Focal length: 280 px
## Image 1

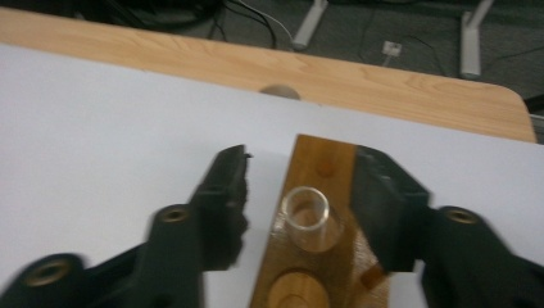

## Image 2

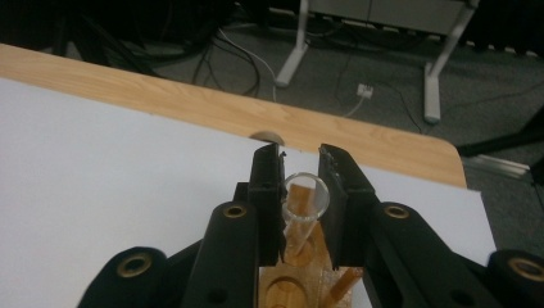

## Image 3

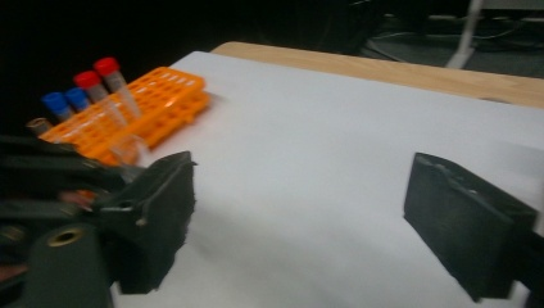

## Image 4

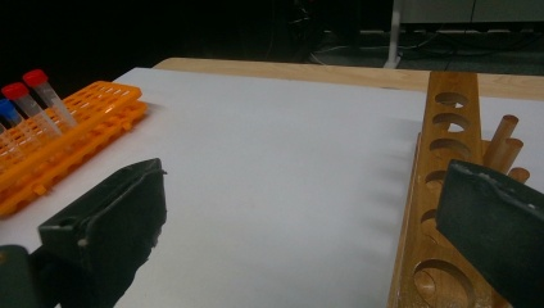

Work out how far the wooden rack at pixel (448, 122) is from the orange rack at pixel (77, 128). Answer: 42.4 cm
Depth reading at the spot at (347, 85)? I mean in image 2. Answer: 147.6 cm
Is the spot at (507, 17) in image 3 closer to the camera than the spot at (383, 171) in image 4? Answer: Nope
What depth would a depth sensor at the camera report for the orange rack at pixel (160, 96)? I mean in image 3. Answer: 39.3 cm
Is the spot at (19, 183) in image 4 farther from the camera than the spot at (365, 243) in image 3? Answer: Yep
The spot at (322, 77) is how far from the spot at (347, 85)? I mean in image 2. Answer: 13.8 cm
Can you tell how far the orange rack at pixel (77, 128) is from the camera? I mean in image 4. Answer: 37.1 cm
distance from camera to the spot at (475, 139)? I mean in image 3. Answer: 28.7 cm
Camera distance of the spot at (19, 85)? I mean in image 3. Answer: 67.6 cm
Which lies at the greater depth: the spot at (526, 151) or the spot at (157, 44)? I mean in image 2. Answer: The spot at (157, 44)
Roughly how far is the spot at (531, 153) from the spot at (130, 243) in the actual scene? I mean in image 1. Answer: 32.6 cm
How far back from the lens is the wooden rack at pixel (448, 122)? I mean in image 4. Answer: 20.3 cm
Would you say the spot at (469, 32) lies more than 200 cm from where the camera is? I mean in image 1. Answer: Nope
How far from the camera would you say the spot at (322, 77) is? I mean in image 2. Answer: 151.2 cm
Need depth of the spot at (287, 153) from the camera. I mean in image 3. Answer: 32.8 cm
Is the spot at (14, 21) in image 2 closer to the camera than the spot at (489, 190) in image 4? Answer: Nope
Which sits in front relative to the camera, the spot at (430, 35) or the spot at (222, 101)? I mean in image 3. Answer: The spot at (222, 101)
